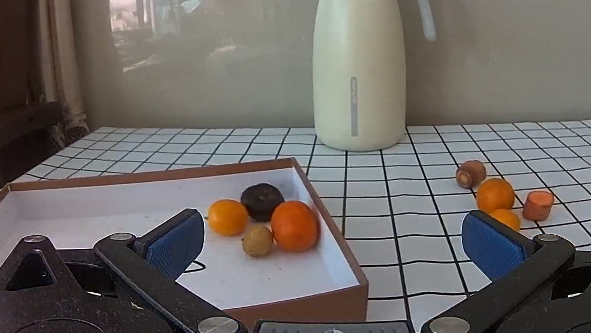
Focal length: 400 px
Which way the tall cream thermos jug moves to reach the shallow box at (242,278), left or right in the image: left.
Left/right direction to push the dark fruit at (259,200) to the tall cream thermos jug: right.
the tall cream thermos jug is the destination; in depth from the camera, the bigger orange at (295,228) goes farther
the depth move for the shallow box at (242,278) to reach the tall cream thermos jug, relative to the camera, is farther
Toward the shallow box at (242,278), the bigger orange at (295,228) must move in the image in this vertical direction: down.
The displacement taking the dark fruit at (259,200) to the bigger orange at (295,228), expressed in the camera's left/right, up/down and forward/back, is 4.0 cm to the right, 1.0 cm down and 6.2 cm back.
